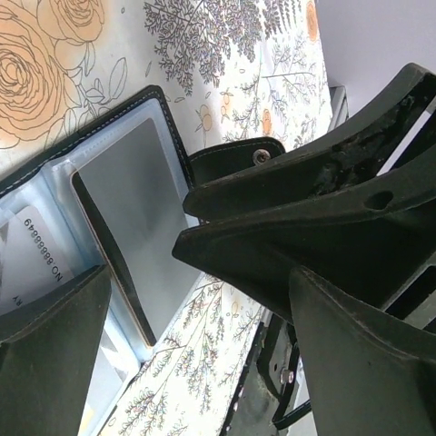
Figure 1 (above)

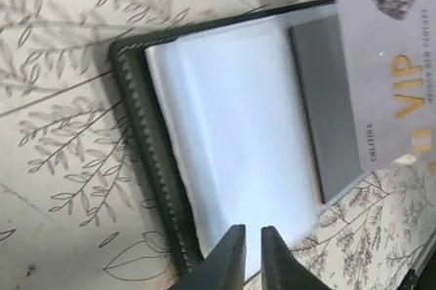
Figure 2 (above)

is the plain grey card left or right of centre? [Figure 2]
Right.
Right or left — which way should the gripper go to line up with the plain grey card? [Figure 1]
Left.
